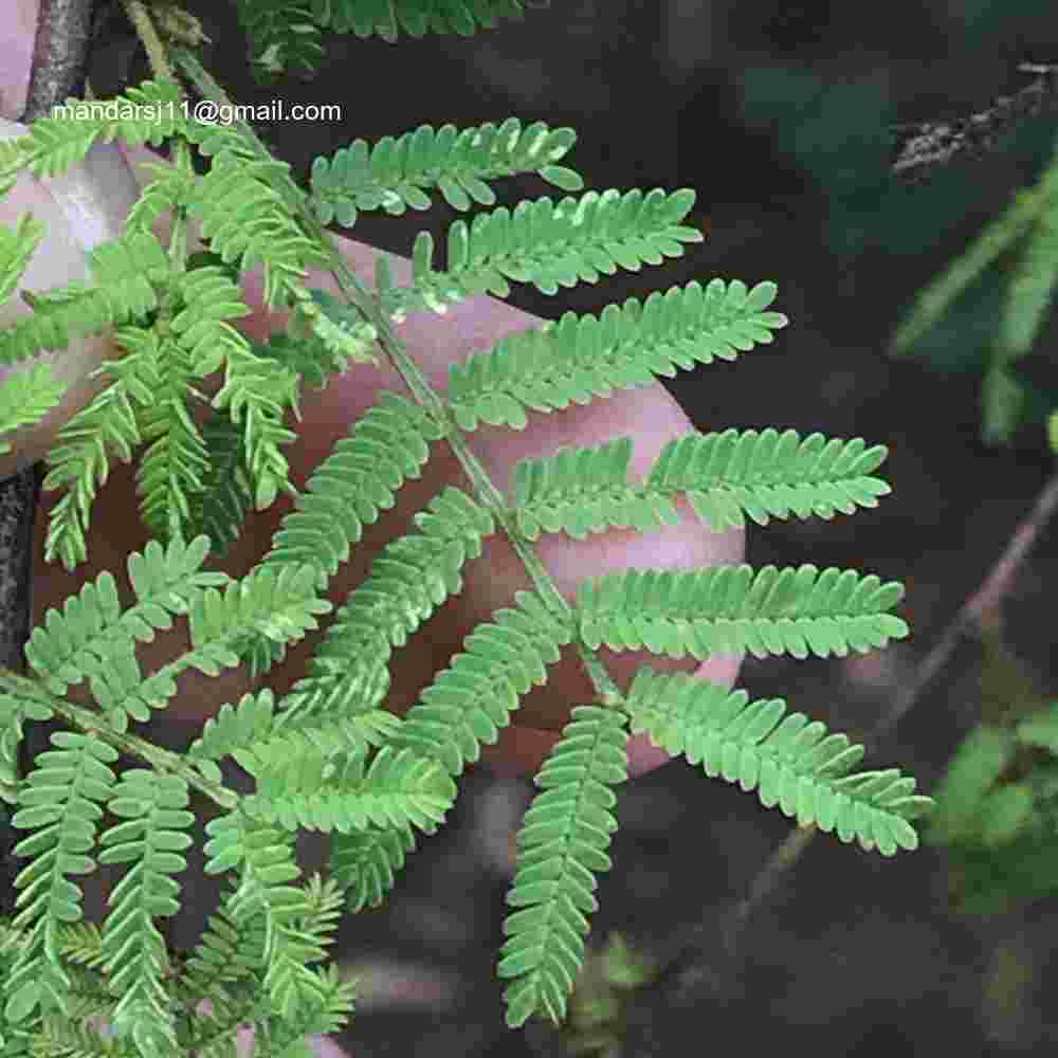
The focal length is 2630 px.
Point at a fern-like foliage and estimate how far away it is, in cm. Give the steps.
Pixel: (699, 477)
Opposite edges: (515, 496), (883, 458)
Apparent span = √((883 - 515)² + (496 - 458)²) = 370 px
Real span ≈ 2.1 cm
Depth = focal length · real span / apparent span = 2630 · 2.1 / 370 = 14.9 cm
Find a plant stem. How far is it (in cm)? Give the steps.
Pixel: (413, 383)
Opposite edges: (190, 55), (619, 700)
Apparent span = √((619 - 190)² + (700 - 55)²) = 775 px
Real span ≈ 4.4 cm
Depth = focal length · real span / apparent span = 2630 · 4.4 / 775 = 14.9 cm
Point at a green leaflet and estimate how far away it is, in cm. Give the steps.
Pixel: (561, 861)
Opposite edges: (520, 1023), (599, 709)
Apparent span = √((599 - 520)² + (1023 - 709)²) = 324 px
Real span ≈ 1.8 cm
Depth = focal length · real span / apparent span = 2630 · 1.8 / 324 = 14.6 cm
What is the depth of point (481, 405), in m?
0.15
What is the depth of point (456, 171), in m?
0.15
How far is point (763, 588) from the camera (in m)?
0.14
